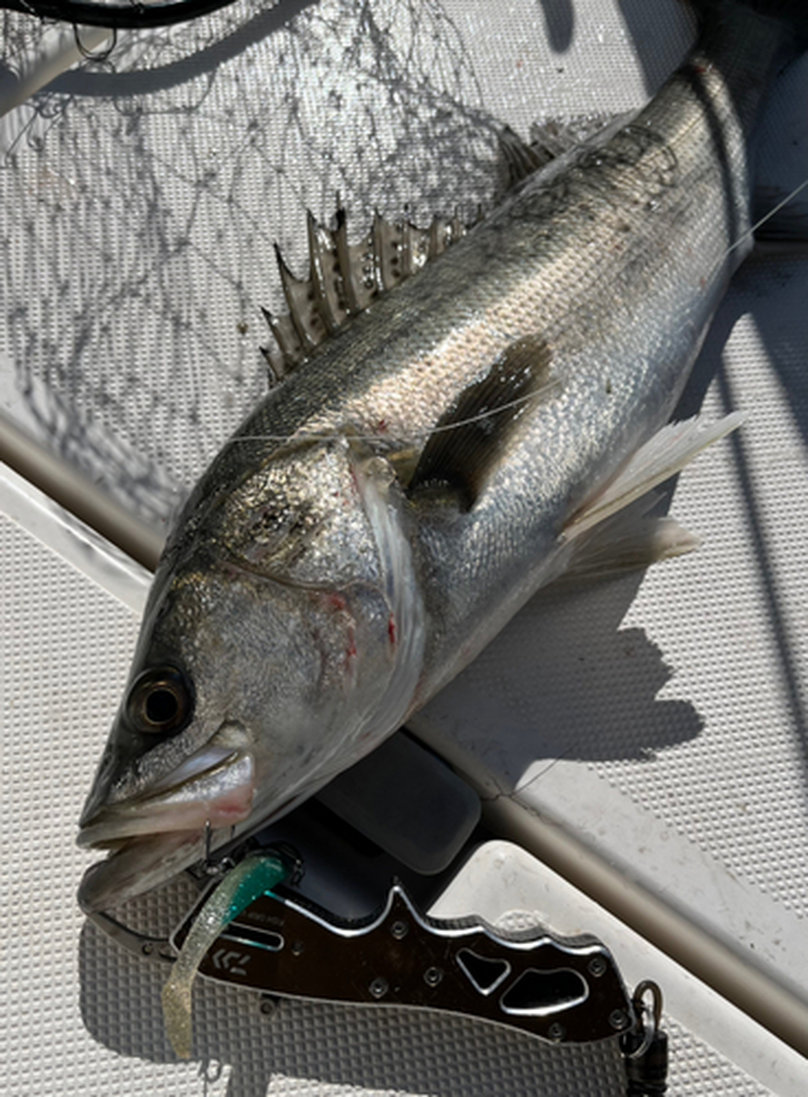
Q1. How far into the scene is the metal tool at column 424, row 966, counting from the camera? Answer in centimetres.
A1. 54.7 centimetres.

